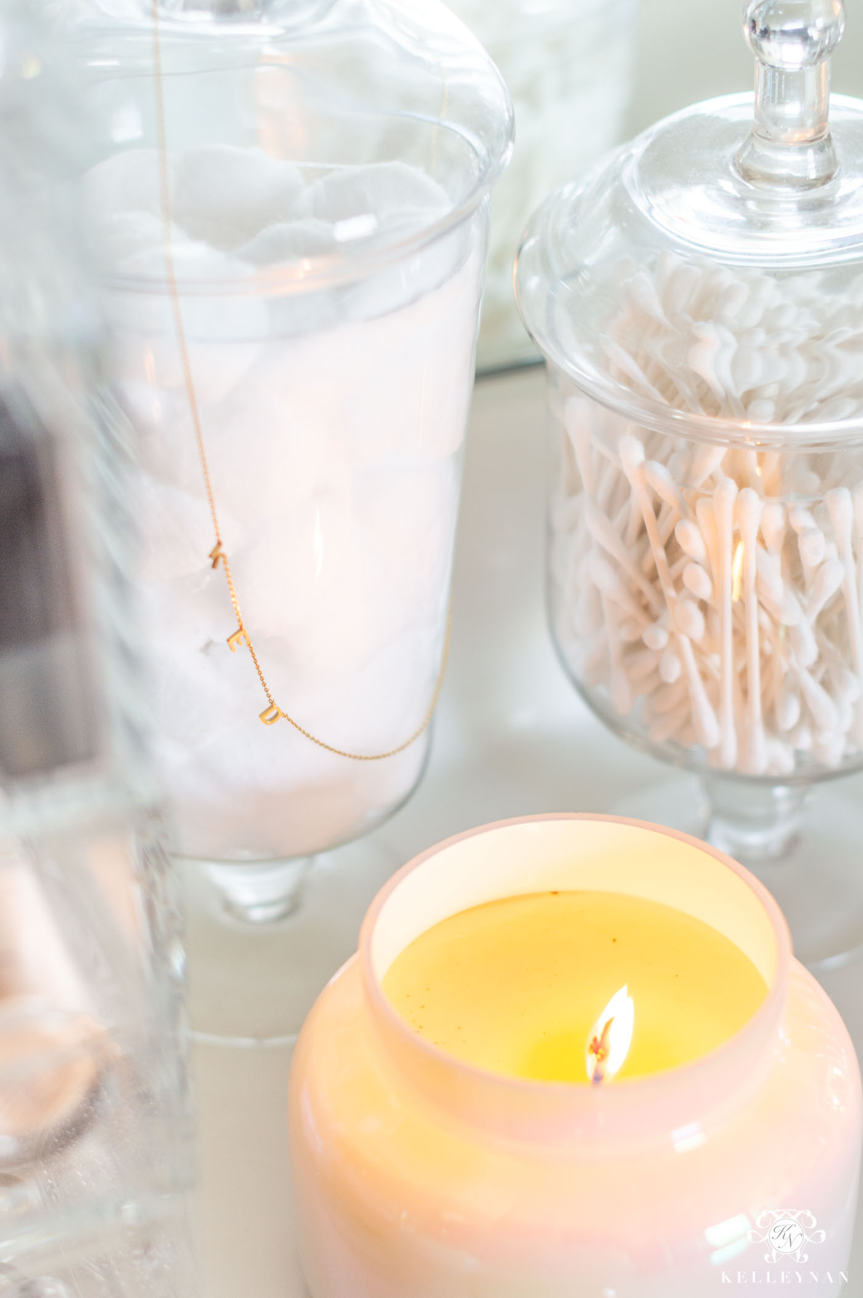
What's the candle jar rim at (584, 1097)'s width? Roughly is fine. About 3in
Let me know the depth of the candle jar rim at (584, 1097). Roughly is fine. About 16in
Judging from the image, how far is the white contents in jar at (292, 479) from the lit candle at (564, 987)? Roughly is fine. About 5in
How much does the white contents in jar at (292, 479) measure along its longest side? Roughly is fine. About 6in
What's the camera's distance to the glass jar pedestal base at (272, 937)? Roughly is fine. About 24in
